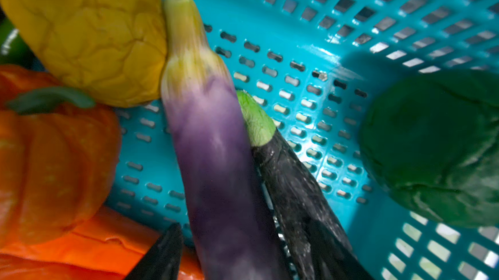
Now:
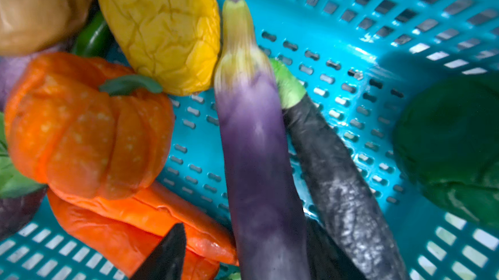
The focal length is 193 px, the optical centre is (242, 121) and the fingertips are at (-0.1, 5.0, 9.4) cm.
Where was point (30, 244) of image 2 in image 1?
out of view
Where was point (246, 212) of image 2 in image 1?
[209, 236]
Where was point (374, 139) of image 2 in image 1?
[341, 140]
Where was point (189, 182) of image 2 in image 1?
[147, 203]
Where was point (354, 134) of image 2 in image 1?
[322, 137]
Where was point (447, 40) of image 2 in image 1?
[403, 39]
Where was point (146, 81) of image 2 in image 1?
[71, 94]
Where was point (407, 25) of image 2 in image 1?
[366, 24]
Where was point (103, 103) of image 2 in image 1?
[5, 125]
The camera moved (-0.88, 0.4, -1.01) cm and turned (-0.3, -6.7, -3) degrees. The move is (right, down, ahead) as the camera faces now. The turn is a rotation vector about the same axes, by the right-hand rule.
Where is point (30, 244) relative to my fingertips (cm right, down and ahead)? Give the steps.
Match in image 1: out of view, so can't triangulate
Depth ≈ 12.8 cm
Right of the camera ≈ -14.1 cm
Down from the camera ≈ 7.6 cm
Offset = (right, down, depth) − fingertips = (-14.1, 7.6, 12.8) − (-0.1, 5.0, 9.4) = (-14.0, 2.6, 3.4) cm
Would closing now pinch that exact spot? no
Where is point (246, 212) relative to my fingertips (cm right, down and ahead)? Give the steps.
Match in image 1: (209, 236)
Lens distortion: small
With the camera's turn undone = (209, 236) rotated by (0.3, 6.7, 3) degrees = (226, 232)
Shift in x = 226 − 246 = -20 px
Pixels from centre = 226 − 242 = -16 px
Depth = (focal length × move right − pixels from centre × move ahead) ÷ shift = (193 × (-0.88) − (-16) × (-1.01)) ÷ (-20) = (-169.84 − 16.16) ÷ (-20) = -186 ÷ (-20) = 9.3 cm
Right of the camera ≈ 0.2 cm
Down from the camera ≈ 4.1 cm
Offset = (right, down, depth) − fingertips = (0.2, 4.1, 9.3) − (-0.1, 5.0, 9.4) = (0.3, -0.9, -0.1) cm
Would closing now pinch that exact spot? yes
